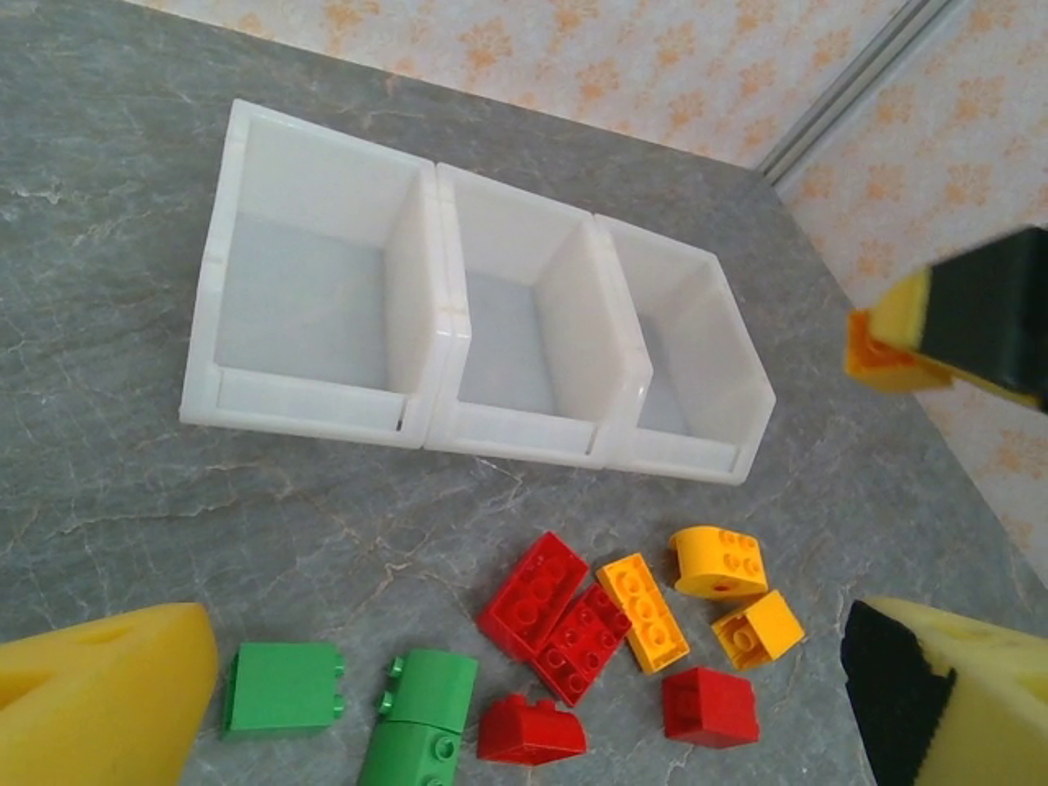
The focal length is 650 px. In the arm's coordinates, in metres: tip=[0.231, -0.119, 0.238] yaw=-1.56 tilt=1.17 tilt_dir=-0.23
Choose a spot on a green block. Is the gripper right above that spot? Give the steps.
Green block: at (282, 683)
Where the gripper would land: below the image
Gap right in the image ≈ -0.002 m
Gap up in the image ≈ 0.035 m
Image right, in the arm's axes = (cos(yaw), sin(yaw)) = (cos(-1.56), sin(-1.56)) = (0.011, -1.000)
Image up, in the arm's axes = (-sin(yaw), cos(yaw)) = (1.000, 0.011)
Move = gap right × image right + gap up × image up = -0.002 × (0.011, -1.000) + 0.035 × (1.000, 0.011) = (0.035, 0.002) m
Goal = tip + move = (0.231, -0.119) + (0.035, 0.002) = (0.266, -0.117) m
Length of the move = √(0.035² + 0.002²) = 0.035 m
Lined up (within 0.02 m)? 0.035 ≥ 0.02, so no
